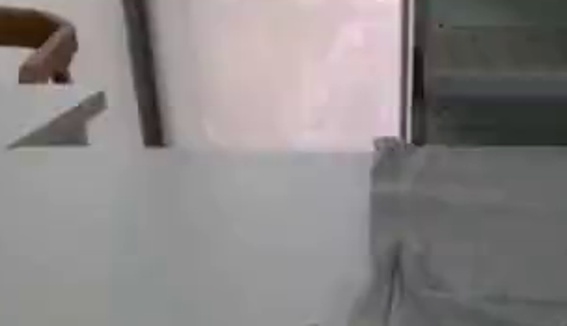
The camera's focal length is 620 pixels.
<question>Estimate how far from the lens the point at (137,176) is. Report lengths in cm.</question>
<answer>Depth: 48.2cm.</answer>
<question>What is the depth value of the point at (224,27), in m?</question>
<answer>It's about 1.678m away.</answer>
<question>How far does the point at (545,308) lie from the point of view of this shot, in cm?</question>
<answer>It's about 28.2cm away.</answer>
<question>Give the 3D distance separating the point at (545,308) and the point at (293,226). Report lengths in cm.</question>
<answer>Somewhere around 16.4cm.</answer>
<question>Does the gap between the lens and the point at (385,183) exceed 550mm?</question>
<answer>No</answer>
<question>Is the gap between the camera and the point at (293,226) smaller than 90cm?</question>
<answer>Yes</answer>
